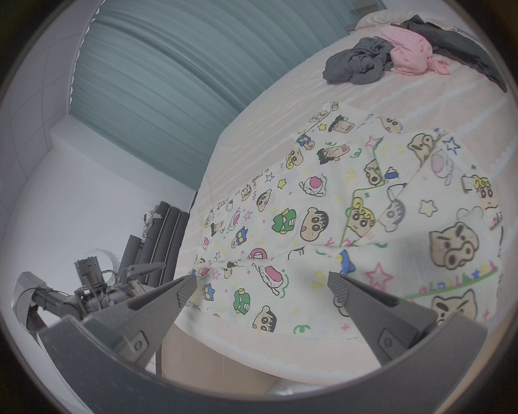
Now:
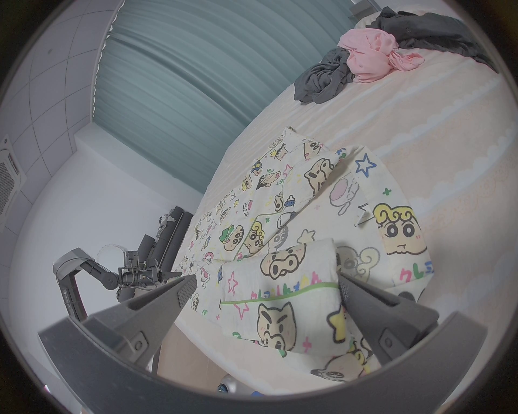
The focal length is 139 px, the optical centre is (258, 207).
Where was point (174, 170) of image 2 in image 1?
[158, 162]
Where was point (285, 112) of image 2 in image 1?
[307, 91]
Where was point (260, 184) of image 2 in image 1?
[325, 158]
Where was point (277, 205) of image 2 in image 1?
[372, 179]
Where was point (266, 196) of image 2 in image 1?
[341, 170]
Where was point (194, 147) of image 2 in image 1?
[181, 136]
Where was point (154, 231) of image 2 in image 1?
[140, 230]
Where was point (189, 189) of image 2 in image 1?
[175, 182]
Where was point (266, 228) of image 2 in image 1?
[368, 204]
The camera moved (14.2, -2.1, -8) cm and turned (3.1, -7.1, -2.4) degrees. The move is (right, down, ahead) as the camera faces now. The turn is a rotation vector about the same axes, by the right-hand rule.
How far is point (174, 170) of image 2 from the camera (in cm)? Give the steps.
Match in image 1: (158, 162)
Lens distortion: too large to triangulate
Depth ≈ 212.5 cm
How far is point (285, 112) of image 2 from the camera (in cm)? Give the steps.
Match in image 1: (307, 91)
Lens distortion: too large to triangulate
Depth ≈ 47.9 cm
